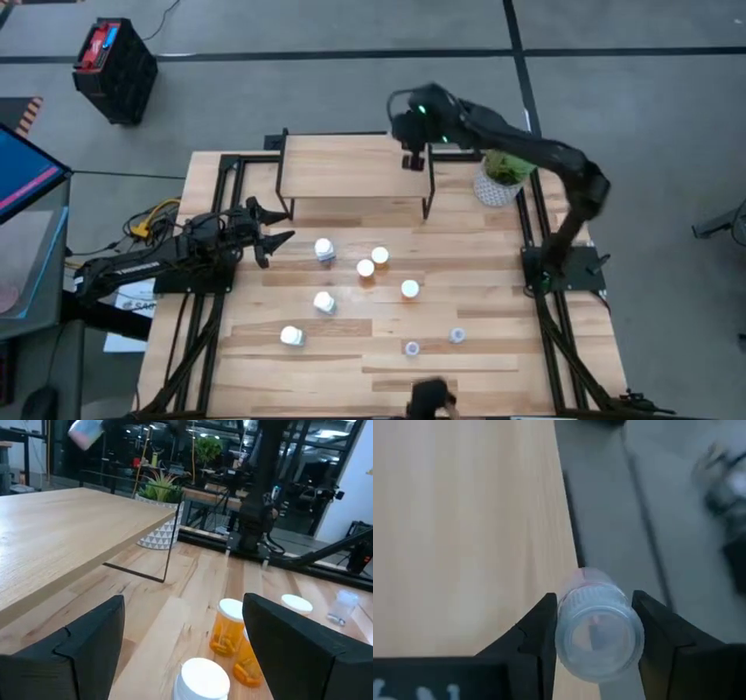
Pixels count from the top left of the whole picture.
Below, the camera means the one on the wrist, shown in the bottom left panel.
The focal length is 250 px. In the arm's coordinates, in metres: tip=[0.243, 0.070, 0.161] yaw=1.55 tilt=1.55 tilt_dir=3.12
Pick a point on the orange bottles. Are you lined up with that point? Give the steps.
Orange bottles: pixel (228, 629)
Going straight down, the gripper lands at: (170, 659)
Offset right in the image ~ 0.101 m
Offset up in the image ~ 0.177 m
Image right, in the arm's axes = (cos(yaw), sin(yaw)) = (cos(1.55), sin(1.55)) = (0.021, 1.000)
Image up, in the arm's axes = (-sin(yaw), cos(yaw)) = (-1.000, 0.021)
Move = offset right * image right + offset up * image up = 0.101 * (0.021, 1.000) + 0.177 * (-1.000, 0.021) = (-0.175, 0.105) m
New position = tip + move = (0.243, 0.070) + (-0.175, 0.105) = (0.068, 0.175) m
Distance to move = sqrt((-0.175)**2 + 0.105**2) = 0.204 m
Lined up (within 0.02 m)? 0.204 >= 0.02, so no
